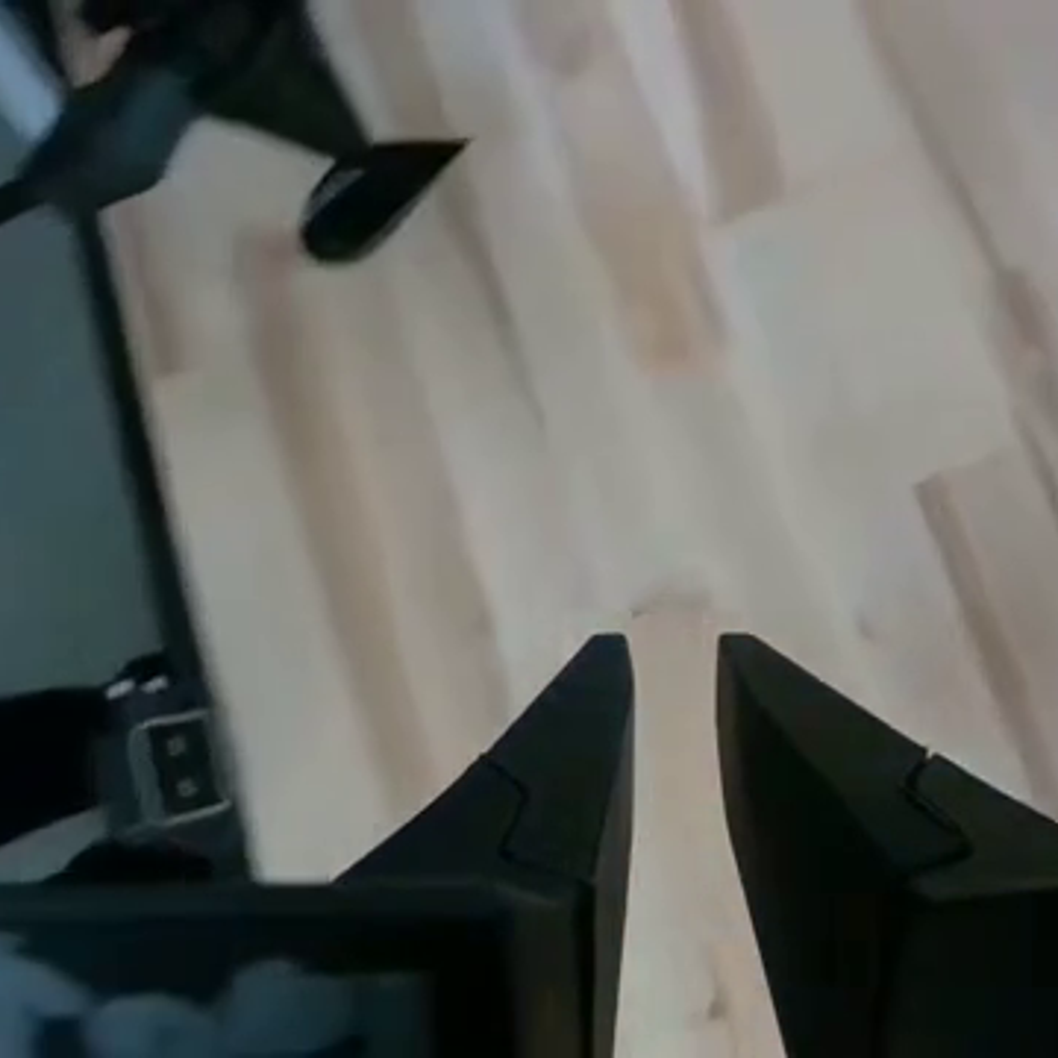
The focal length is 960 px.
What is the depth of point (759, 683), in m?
0.092
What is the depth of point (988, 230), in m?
0.368
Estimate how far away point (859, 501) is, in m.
0.370
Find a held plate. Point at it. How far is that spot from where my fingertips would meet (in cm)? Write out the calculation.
Where the fingertips would meet: pixel (696, 684), depth: about 10.9 cm
Held plate: pixel (377, 195), depth: about 38.8 cm
Forward = object depth - fingertip depth = 38.8 - 10.9 = 27.9 cm
Right of the fingertips: about -10.2 cm
Down from the fingertips: about -15.1 cm
Total distance = sqrt(forward^2 + right^2 + down^2) = sqrt(27.9^2 + (-10.2)^2 + (-15.1)^2) = 33.3 cm
